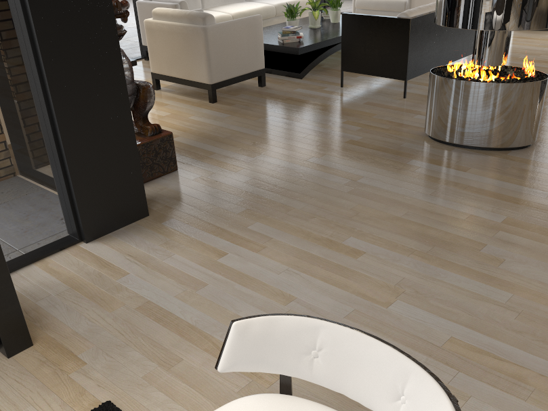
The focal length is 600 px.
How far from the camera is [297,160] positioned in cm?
480

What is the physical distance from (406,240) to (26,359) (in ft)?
7.15

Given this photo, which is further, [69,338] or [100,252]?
[100,252]

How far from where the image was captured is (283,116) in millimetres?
5869

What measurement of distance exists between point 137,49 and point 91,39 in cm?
524

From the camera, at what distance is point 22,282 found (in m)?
3.32

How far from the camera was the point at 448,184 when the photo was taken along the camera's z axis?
426 centimetres

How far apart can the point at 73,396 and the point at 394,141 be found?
3.48m

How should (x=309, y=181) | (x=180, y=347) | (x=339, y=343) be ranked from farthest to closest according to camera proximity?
(x=309, y=181) > (x=180, y=347) > (x=339, y=343)

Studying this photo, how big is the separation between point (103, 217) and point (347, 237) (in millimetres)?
1523

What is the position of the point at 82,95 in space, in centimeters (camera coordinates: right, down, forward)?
(-108, -61, 346)

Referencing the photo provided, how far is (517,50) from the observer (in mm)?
7894

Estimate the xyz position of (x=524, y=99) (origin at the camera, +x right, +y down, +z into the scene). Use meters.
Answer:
(1.87, -0.78, 4.60)

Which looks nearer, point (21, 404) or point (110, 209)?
point (21, 404)

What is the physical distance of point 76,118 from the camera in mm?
3460

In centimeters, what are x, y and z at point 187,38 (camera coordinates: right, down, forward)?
(-88, -167, 628)

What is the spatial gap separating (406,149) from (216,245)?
80.1 inches

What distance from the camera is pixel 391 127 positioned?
542cm

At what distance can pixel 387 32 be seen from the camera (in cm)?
610

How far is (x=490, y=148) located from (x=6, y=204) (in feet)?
11.6

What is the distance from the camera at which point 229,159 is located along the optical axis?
490 centimetres

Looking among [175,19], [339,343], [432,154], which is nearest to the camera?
[339,343]

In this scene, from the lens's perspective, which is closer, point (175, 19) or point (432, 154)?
point (432, 154)
